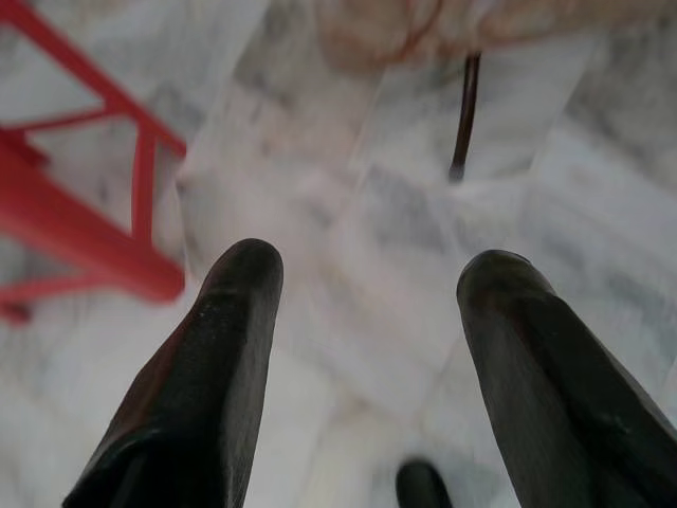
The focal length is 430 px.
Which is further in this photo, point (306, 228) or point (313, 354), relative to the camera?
point (306, 228)

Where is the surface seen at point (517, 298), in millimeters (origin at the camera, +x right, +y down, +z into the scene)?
(32, 8, 75)

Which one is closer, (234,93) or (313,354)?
(313,354)

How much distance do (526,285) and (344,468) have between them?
614 millimetres

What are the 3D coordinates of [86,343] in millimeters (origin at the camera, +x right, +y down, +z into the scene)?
(-450, 156, 758)

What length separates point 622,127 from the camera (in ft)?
2.606

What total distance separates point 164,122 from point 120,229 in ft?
1.123

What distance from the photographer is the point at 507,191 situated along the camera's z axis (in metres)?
0.733

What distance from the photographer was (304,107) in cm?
84.1

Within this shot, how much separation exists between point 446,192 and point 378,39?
12.15 inches

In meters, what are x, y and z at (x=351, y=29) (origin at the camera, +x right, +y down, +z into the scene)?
(0.014, -0.263, 0.492)

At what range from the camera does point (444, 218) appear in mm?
722

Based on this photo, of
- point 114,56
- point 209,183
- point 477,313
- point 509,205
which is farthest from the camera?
point 114,56

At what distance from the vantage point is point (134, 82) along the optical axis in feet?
2.960

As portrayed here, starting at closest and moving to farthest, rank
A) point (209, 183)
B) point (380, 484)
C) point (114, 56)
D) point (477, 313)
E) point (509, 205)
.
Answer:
point (477, 313) → point (380, 484) → point (509, 205) → point (209, 183) → point (114, 56)

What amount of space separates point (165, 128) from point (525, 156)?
0.648 m

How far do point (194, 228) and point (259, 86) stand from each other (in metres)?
0.321

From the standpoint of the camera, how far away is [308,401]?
2.136 ft

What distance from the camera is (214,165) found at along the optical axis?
823mm

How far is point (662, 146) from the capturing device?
77.8 cm

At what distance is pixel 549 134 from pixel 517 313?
83.0 centimetres

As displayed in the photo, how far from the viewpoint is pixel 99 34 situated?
96.0 centimetres

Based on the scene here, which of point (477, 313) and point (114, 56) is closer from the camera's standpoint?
point (477, 313)
